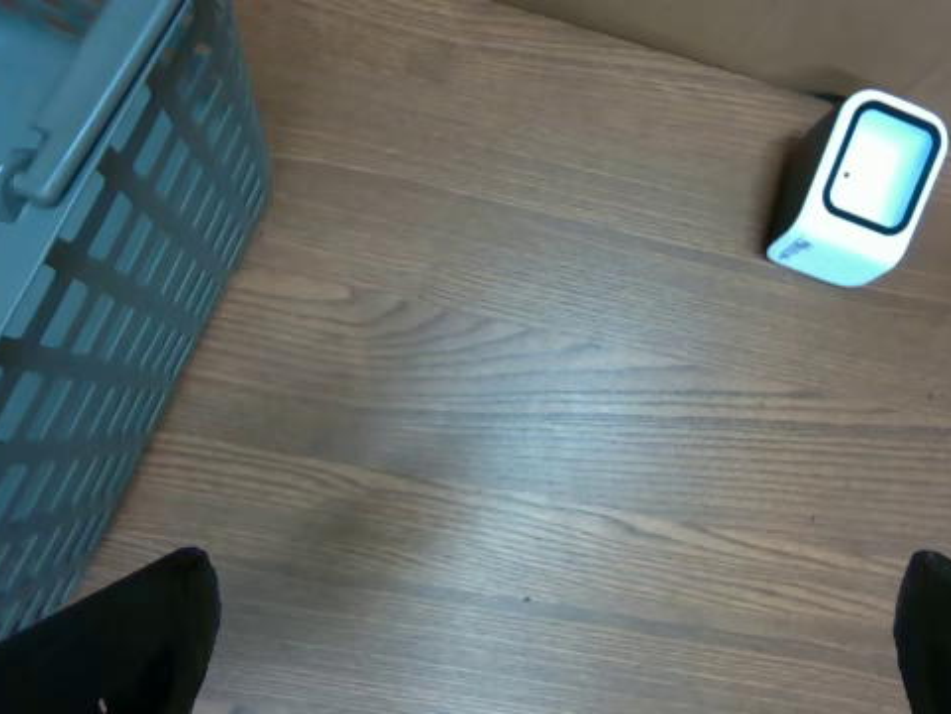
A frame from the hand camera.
Tell me how much farther the gripper must advance to line up with the grey plastic basket @ (90, 155). Answer: Approx. 12.6cm.
You're trying to reach the grey plastic basket @ (90, 155). Move left or right? Answer: Pretty sure it's left.
To line the tool tip up with the grey plastic basket @ (90, 155), do you move up or down in the image? Answer: Shift up, then it points at the grey plastic basket @ (90, 155).
